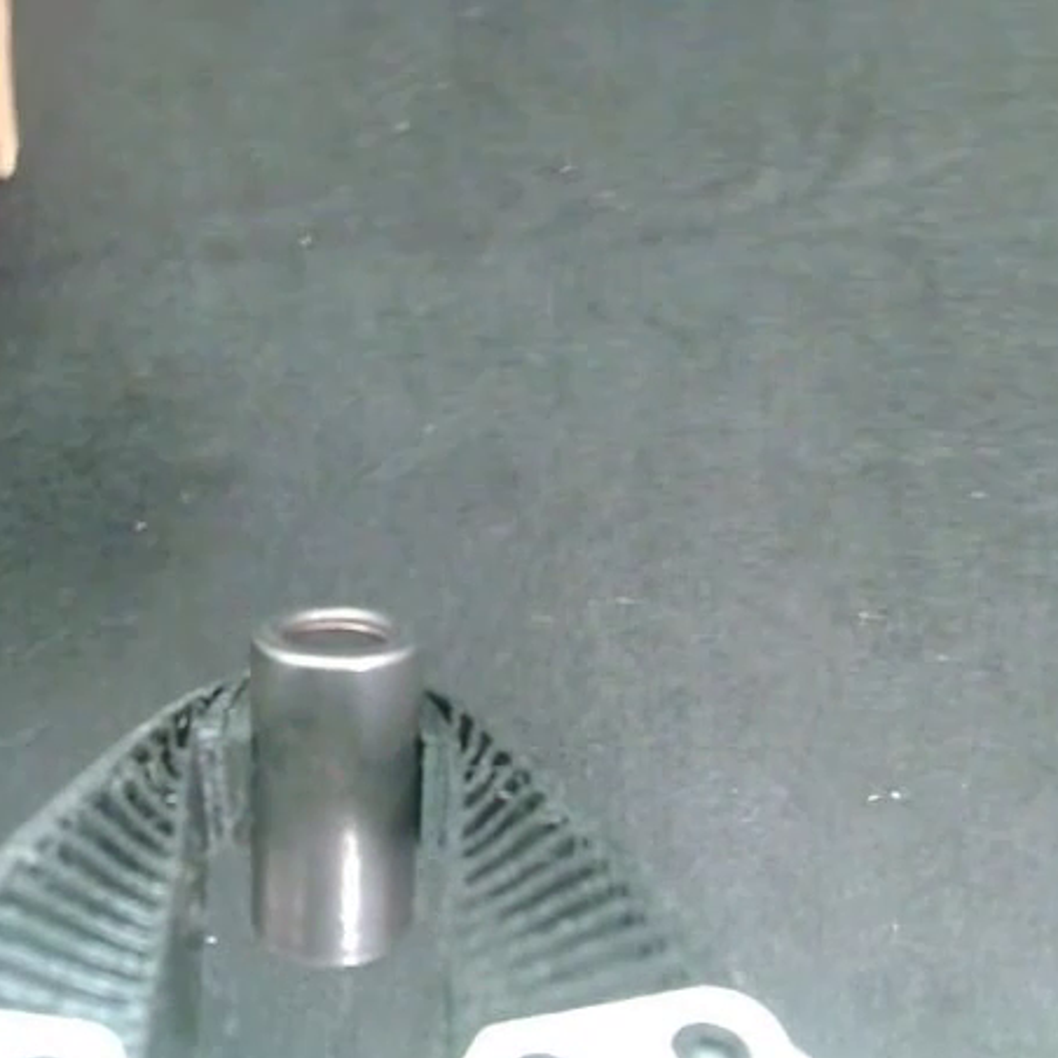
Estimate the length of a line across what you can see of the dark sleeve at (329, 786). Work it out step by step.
Physical size ≈ 1.9 cm
Opposite edges: (251, 786), (420, 786)
Size in the image = 420 − 251 = 169 px
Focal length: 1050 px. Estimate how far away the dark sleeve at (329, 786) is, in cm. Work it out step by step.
Distance from the camera = focal length × physical size ÷ size in the image = 1050 × 1.9 ÷ 169 = 11.8 cm
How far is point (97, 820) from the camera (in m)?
0.10
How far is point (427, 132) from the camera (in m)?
0.20
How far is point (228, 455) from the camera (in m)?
0.20
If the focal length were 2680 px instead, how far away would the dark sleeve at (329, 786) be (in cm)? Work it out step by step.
Distance from the camera = focal length × physical size ÷ size in the image = 2680 × 1.9 ÷ 169 = 30.1 cm
